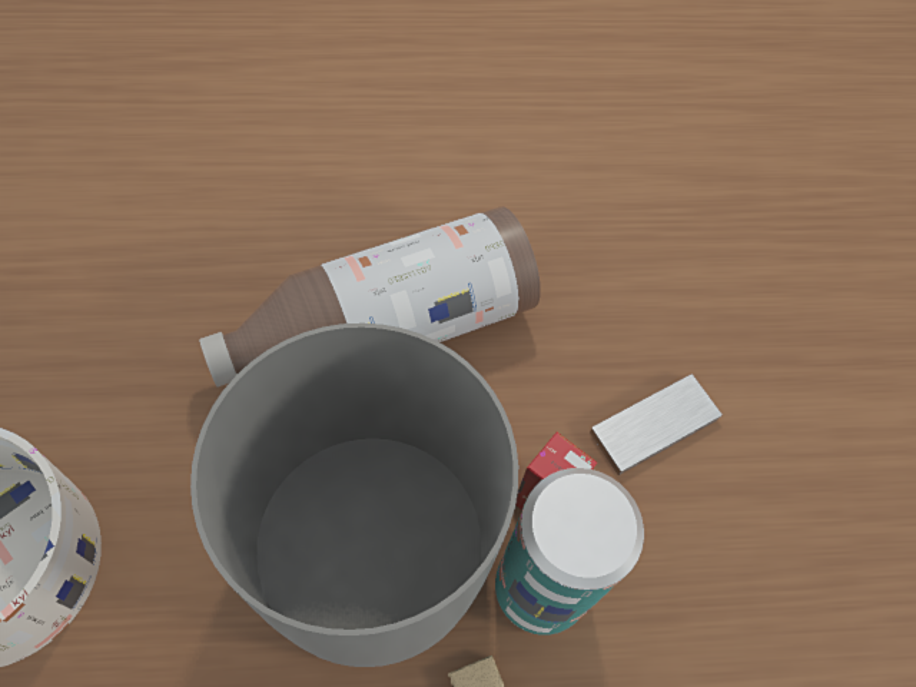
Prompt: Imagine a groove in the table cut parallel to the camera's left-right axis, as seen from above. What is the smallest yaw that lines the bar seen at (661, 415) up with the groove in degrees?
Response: 29

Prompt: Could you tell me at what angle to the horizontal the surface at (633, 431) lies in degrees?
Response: 0

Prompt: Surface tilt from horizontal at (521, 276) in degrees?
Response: 49

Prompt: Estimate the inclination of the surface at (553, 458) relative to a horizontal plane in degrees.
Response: 0

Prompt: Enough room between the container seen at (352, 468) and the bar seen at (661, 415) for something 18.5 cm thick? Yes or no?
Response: No

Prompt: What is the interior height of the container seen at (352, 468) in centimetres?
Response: 13.5

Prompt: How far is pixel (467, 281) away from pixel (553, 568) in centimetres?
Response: 19.8

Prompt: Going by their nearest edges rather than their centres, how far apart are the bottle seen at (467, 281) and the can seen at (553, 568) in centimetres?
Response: 12.7

